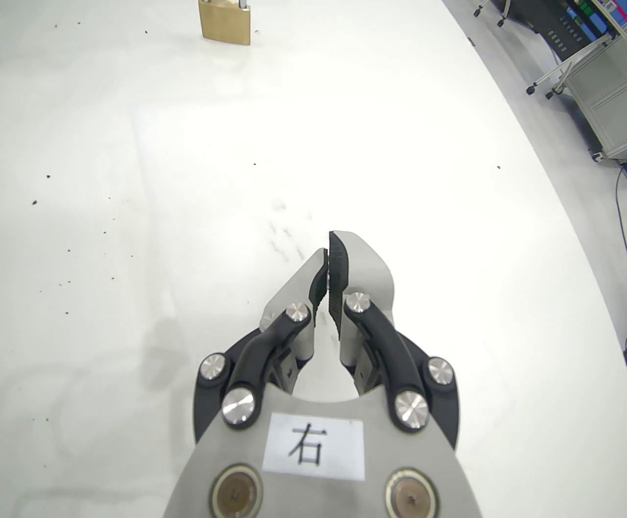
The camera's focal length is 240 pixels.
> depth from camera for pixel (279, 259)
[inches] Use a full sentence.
The estimated depth of pixel (279, 259) from the camera is 6.6 inches.
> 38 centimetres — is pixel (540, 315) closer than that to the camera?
yes
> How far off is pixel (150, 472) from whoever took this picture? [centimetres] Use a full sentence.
Seen from the camera, pixel (150, 472) lies at a depth of 11.6 centimetres.
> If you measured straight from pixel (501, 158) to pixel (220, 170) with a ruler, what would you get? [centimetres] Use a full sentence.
A string stretched from pixel (501, 158) to pixel (220, 170) would measure 31.3 centimetres.
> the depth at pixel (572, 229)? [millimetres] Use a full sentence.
In camera coordinates, pixel (572, 229) has a depth of 271 millimetres.
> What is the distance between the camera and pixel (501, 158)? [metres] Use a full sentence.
From the viewpoint of this photo, pixel (501, 158) is 0.269 metres away.
